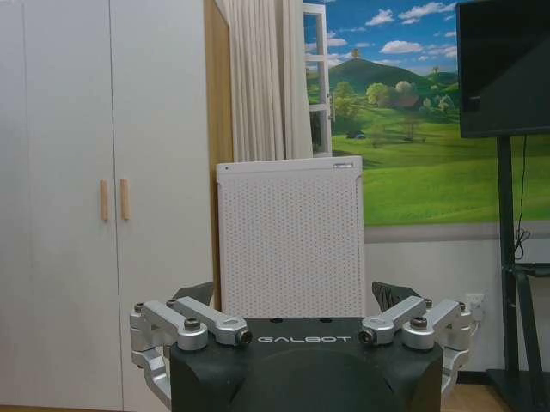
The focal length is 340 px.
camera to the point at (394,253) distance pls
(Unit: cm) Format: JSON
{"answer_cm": 167.4}

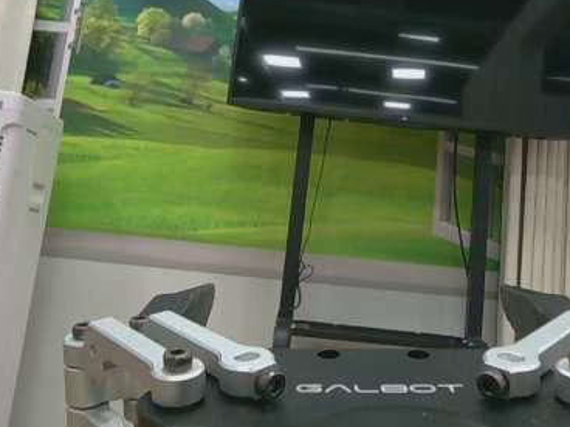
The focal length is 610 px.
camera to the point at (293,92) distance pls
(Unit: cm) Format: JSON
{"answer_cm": 161.7}

